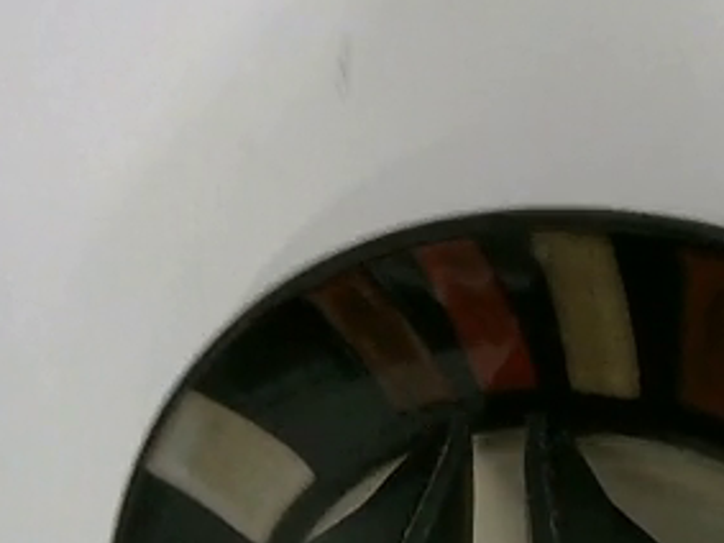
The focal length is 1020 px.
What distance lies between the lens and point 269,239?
0.201 meters

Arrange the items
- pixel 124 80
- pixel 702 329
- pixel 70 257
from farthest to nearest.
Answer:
pixel 70 257 → pixel 124 80 → pixel 702 329

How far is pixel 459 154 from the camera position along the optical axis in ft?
0.559

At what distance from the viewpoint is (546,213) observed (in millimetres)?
142

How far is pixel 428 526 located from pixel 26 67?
0.176 metres

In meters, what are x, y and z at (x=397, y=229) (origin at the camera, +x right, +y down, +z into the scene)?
(0.007, -0.007, 0.177)

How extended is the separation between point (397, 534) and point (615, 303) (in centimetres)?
5.2

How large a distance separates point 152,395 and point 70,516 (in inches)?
1.94

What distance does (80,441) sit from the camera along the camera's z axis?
0.821 feet

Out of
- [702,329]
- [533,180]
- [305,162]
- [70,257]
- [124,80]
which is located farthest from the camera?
[70,257]

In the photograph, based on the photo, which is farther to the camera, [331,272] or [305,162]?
[305,162]

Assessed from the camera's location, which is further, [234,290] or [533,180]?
[234,290]

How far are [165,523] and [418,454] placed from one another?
93 millimetres

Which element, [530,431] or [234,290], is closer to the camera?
[530,431]

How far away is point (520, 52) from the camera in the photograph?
0.160 m

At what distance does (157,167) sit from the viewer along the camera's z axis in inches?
8.59

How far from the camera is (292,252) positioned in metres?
0.198

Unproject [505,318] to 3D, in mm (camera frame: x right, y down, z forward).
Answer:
(21, 7, 145)

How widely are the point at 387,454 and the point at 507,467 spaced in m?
0.022

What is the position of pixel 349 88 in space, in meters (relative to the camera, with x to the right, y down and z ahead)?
(-0.002, -0.032, 0.183)

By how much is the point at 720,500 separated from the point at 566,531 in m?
0.046

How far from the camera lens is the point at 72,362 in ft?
0.811

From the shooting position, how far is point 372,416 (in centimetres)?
16.6
